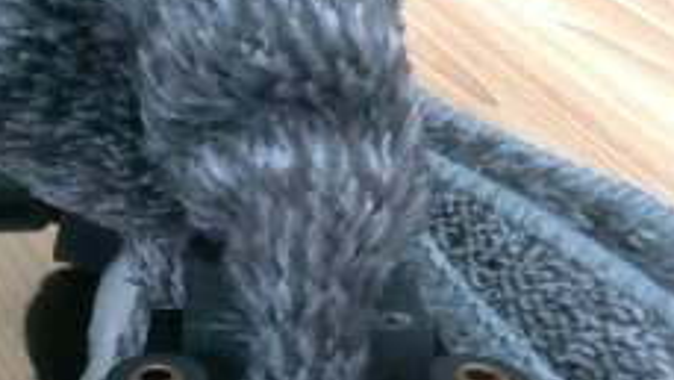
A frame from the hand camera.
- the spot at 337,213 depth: 7.6 centimeters
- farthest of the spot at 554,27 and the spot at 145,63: The spot at 554,27
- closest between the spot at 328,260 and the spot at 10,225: The spot at 328,260
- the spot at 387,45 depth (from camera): 7.7 centimeters
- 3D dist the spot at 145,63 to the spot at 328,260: 3.3 centimeters
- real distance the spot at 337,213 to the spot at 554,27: 22.9 centimeters
